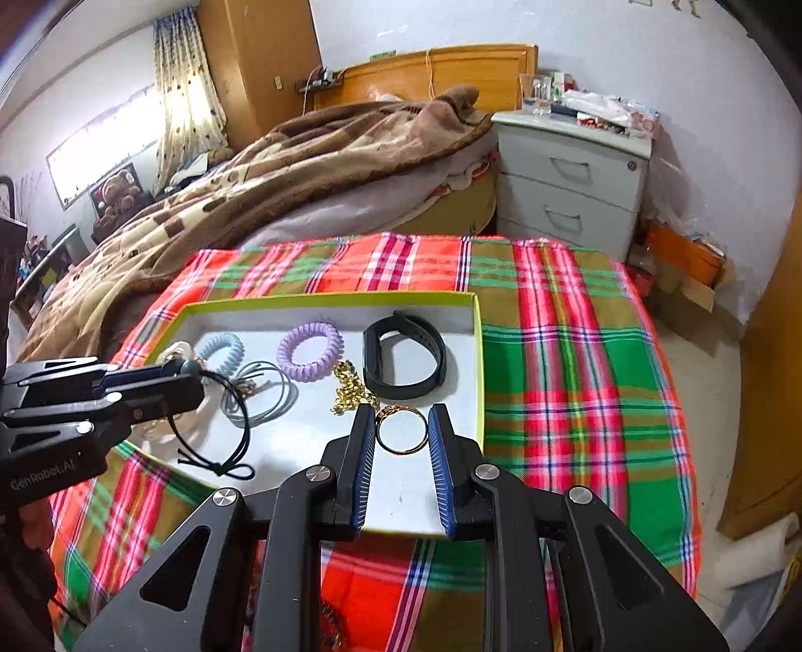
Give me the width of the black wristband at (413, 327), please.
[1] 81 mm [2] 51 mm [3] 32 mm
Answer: 2
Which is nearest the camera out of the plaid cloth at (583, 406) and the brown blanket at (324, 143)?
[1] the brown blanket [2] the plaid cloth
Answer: 2
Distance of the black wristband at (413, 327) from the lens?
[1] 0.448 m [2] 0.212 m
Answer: 2
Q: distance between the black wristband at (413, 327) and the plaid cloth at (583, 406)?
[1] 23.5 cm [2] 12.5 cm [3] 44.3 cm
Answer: 2
